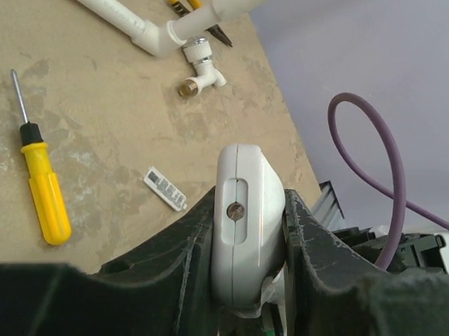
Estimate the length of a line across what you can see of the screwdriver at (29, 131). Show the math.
Actual size ≈ 14.8 cm
Opposite edges: (12, 70), (60, 243)
Size in pixels = √((60 − 12)² + (243 − 70)²) = 180 px
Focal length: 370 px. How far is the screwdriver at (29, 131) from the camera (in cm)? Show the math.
Depth = focal length × actual size ÷ size in pixels = 370 × 14.8 ÷ 180 = 30.4 cm
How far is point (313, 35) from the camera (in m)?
0.83
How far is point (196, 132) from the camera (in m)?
0.51
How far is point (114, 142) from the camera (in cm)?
37.8
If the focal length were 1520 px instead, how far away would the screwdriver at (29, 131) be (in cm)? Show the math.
Depth = focal length × actual size ÷ size in pixels = 1520 × 14.8 ÷ 180 = 125.0 cm
